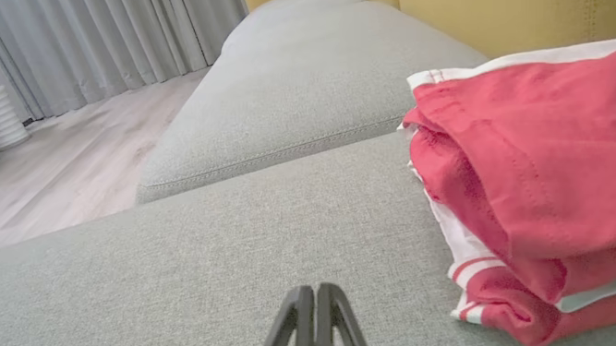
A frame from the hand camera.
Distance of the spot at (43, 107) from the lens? approx. 372.6 centimeters
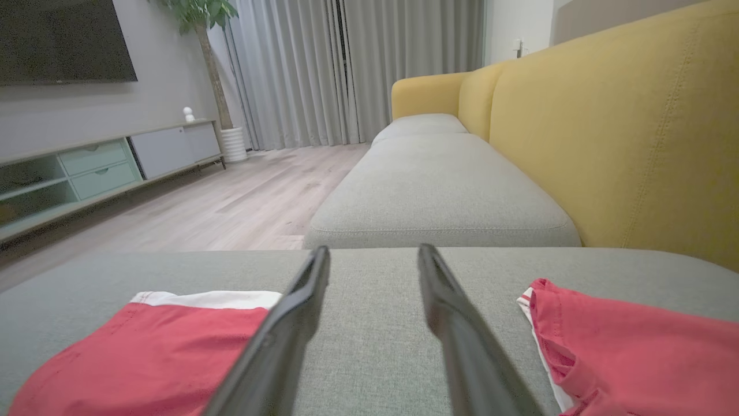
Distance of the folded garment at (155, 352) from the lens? approx. 20.0 centimeters
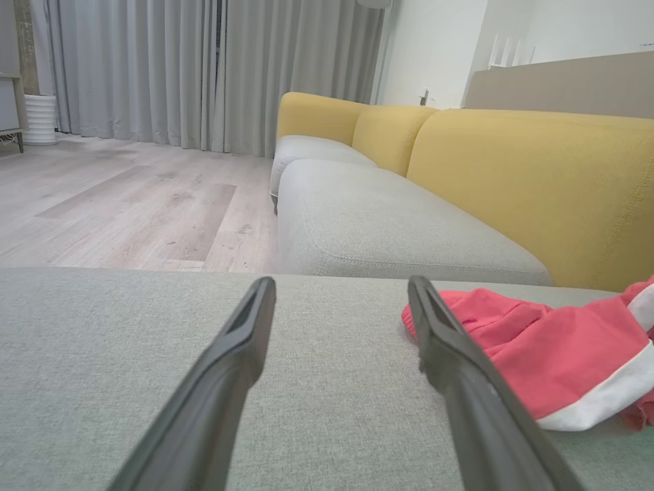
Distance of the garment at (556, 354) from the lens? approx. 22.8 centimeters
